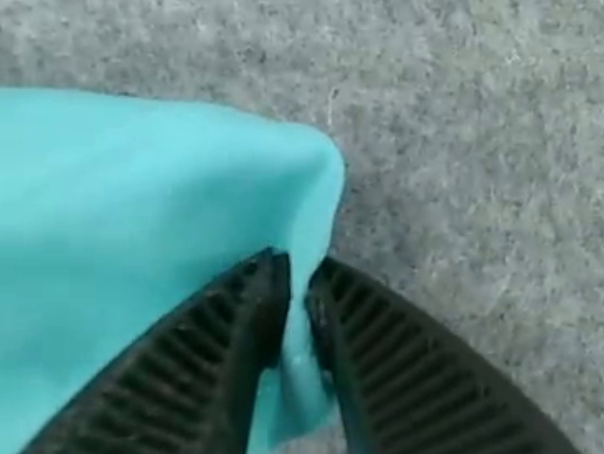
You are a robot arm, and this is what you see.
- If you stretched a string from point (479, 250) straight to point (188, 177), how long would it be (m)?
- Around 0.062 meters.
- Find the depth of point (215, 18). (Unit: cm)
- That's 14.3 centimeters.
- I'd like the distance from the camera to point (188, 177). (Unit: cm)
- Roughly 13.1 centimeters.
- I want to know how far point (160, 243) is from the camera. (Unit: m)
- It's roughly 0.134 meters from the lens.
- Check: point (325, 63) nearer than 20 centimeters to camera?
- Yes.
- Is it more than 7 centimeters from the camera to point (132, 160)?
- Yes.
